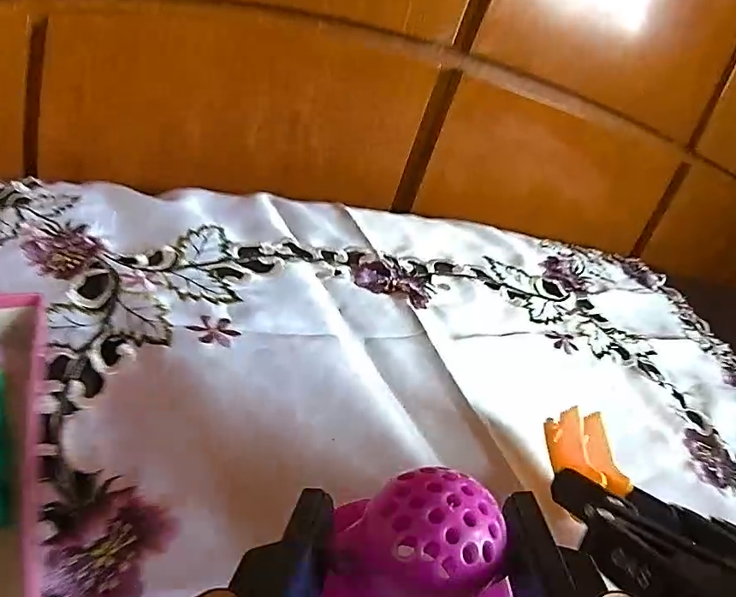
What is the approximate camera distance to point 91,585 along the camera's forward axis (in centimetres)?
15.1

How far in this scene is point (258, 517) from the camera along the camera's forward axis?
0.196 m

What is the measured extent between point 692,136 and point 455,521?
2.366ft

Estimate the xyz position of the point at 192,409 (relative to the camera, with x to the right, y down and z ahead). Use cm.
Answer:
(-8.3, 5.0, 23.3)

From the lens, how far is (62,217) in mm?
337

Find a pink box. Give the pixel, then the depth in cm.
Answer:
(26, 454), 15.2 cm

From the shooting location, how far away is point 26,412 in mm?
166

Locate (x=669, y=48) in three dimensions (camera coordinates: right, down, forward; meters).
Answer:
(0.351, -0.318, 0.509)

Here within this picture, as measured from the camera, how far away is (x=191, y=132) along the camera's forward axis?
44.2 centimetres

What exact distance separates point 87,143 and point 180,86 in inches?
3.82

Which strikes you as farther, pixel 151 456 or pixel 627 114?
pixel 627 114

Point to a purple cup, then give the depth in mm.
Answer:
(420, 582), 85 mm

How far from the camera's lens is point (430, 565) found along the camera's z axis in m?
0.085

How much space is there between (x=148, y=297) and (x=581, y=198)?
0.529 meters

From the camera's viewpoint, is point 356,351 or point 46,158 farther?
point 46,158

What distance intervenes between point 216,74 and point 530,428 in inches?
14.92

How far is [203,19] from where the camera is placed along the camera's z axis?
0.384 metres

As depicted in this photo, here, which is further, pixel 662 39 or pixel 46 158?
pixel 662 39

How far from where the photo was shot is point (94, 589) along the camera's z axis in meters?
0.150
